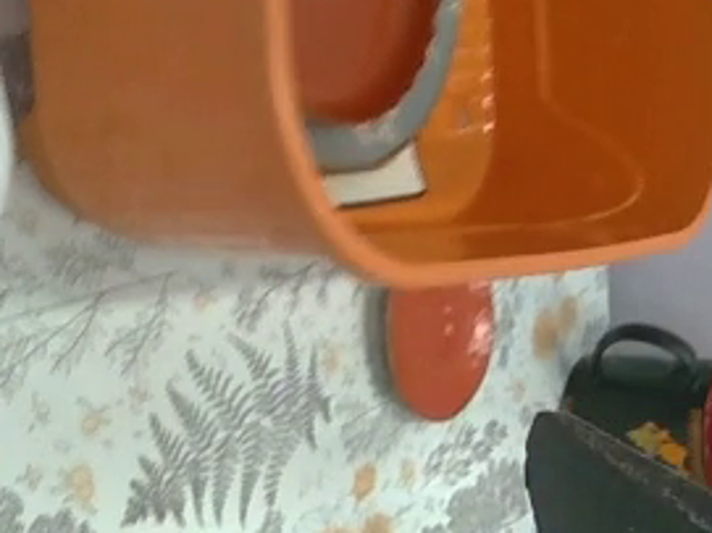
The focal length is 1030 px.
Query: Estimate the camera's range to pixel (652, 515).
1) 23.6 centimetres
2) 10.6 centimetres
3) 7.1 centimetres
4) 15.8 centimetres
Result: 2
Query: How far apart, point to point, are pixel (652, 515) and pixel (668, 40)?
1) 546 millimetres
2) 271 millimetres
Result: 1
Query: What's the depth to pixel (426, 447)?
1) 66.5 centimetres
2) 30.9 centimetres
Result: 1
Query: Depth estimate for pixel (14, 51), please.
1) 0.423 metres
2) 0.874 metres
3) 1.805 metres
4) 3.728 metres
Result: 1
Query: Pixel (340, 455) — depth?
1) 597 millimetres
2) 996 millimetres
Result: 1
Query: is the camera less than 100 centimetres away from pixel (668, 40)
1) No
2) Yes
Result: 2
